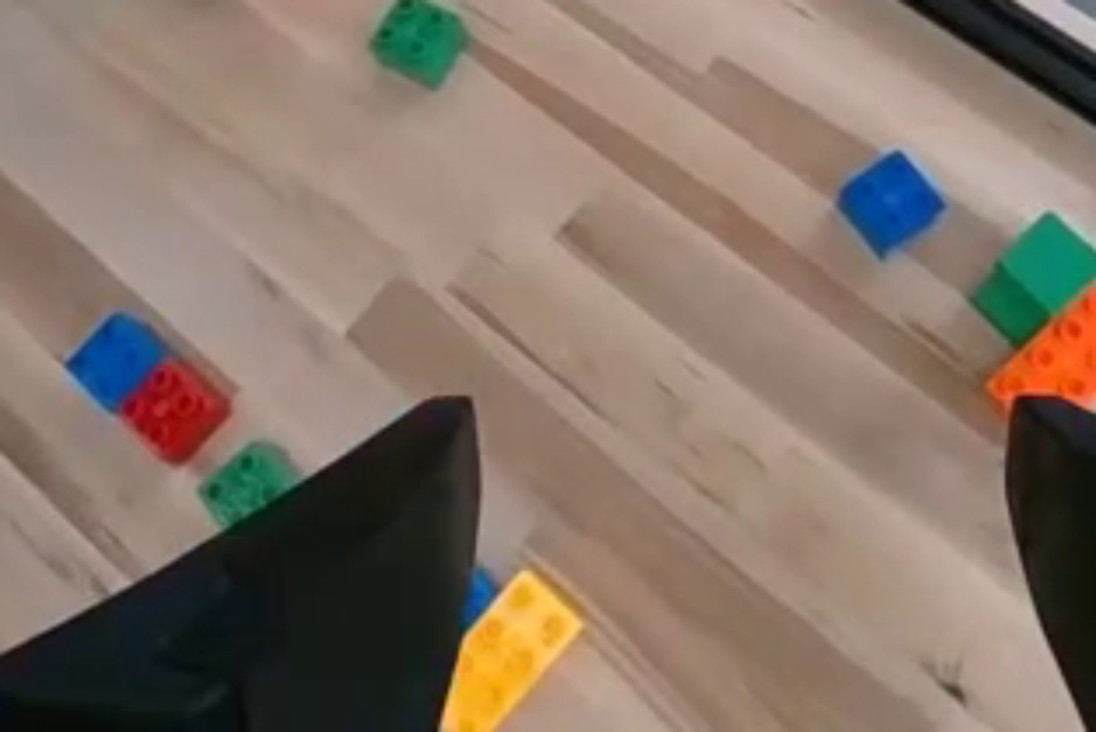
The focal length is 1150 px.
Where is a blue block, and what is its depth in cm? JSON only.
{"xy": [124, 348], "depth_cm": 48.1}
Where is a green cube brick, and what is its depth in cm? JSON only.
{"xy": [421, 40], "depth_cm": 51.2}
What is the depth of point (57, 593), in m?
0.472
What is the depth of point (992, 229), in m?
0.488
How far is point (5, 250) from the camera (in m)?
0.520
